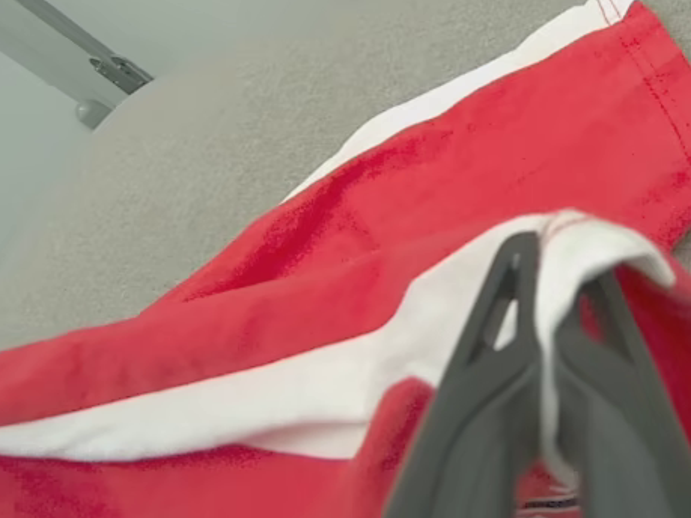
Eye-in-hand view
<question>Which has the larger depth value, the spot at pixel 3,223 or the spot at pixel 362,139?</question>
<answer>the spot at pixel 3,223</answer>
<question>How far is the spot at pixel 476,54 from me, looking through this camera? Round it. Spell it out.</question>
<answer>thirty-six centimetres</answer>
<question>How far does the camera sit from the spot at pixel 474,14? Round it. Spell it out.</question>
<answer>thirty-eight centimetres</answer>
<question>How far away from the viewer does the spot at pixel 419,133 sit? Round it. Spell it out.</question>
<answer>thirty-three centimetres</answer>
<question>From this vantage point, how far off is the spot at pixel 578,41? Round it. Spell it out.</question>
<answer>thirty centimetres</answer>
